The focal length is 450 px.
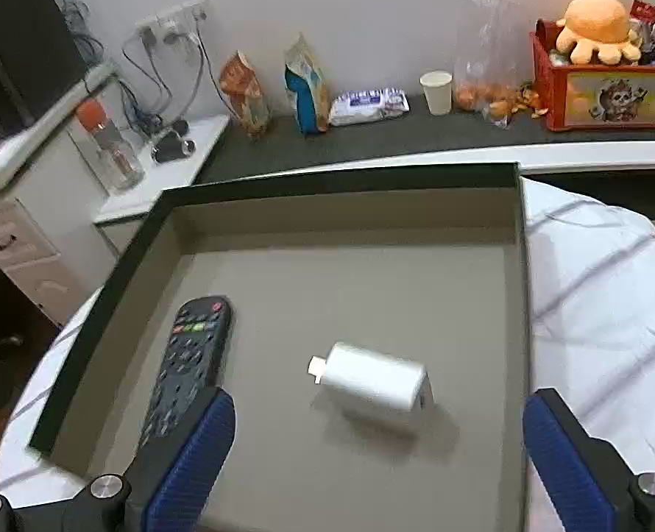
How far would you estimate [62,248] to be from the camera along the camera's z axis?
98.6 cm

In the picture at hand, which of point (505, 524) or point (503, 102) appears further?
point (503, 102)

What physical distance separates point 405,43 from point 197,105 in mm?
614

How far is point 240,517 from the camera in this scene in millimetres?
220

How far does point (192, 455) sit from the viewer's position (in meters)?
0.09

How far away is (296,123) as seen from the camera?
115.4 cm

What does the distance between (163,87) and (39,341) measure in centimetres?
110.6

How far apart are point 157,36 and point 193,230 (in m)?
0.98

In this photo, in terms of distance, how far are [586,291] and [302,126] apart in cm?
92.5

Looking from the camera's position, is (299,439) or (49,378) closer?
(299,439)

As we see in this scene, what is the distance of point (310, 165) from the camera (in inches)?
39.59

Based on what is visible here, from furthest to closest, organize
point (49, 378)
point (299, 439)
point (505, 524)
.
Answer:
point (49, 378) → point (299, 439) → point (505, 524)

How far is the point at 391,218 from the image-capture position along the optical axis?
0.32 metres

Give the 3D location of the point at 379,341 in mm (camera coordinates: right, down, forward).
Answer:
(31, 46, 273)

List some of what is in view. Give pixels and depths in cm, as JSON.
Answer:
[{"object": "white boxy charger", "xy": [377, 380], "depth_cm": 21.0}, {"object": "shallow grey tray", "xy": [311, 222], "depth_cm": 34.1}, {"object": "round white tabletop", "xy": [642, 332], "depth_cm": 21.8}, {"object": "long dark remote", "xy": [190, 361], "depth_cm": 28.5}]

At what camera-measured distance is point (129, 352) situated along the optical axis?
321 mm

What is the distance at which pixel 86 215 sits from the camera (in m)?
1.07

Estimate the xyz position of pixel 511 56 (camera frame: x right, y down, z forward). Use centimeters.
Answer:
(42.1, -50.2, 92.9)
